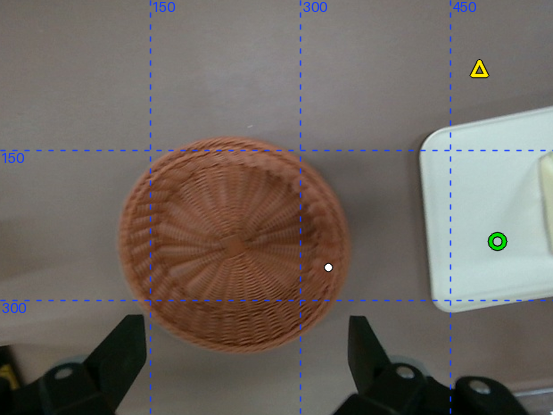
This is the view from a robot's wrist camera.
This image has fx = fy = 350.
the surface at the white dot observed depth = 46 centimeters
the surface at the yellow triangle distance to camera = 43 centimeters
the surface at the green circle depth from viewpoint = 48 centimeters
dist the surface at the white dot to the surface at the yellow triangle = 31 centimeters
